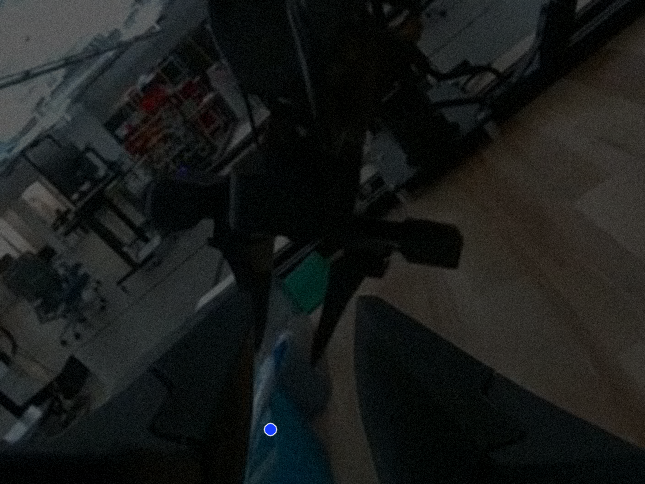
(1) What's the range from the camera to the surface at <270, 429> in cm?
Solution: 36.3 centimetres
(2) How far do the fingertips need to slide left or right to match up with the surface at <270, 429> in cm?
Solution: 0.5 centimetres left
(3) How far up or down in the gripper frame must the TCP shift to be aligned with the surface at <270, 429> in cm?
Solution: 18.6 centimetres down
